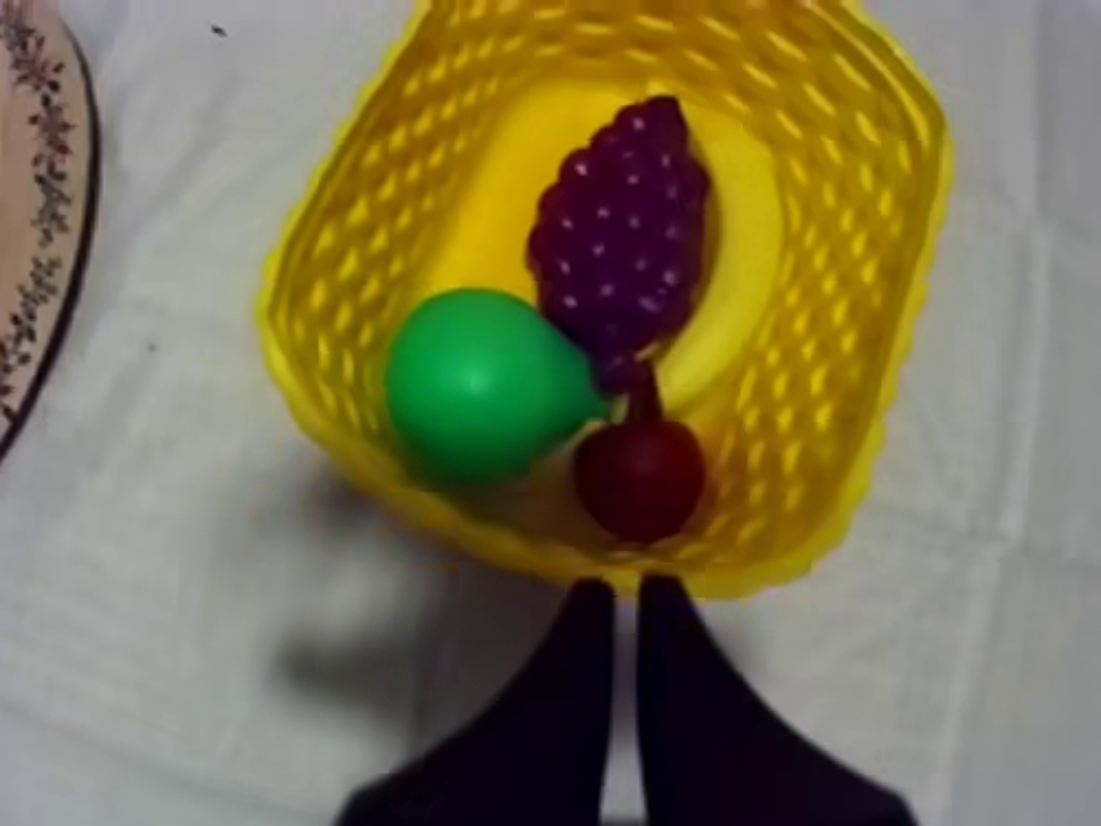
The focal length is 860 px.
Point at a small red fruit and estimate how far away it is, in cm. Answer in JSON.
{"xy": [640, 473], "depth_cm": 28.7}
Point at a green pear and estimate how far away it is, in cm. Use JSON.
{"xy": [482, 385], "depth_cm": 26.1}
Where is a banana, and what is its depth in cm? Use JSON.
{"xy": [750, 286], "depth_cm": 31.5}
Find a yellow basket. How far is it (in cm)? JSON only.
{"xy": [866, 135], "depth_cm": 29.9}
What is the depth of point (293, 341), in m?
0.219
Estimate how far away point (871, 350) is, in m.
0.266
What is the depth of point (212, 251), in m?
0.300
